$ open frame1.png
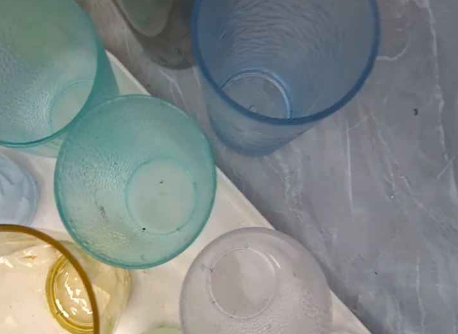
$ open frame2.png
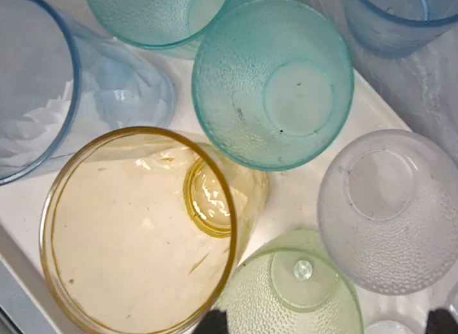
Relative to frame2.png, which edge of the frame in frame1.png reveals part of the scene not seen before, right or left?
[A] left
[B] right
[B]
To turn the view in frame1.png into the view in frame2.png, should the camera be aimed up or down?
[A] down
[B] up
[A]
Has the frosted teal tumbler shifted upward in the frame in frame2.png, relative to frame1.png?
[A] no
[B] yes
[B]
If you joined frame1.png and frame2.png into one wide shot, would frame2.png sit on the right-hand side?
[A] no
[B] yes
[A]
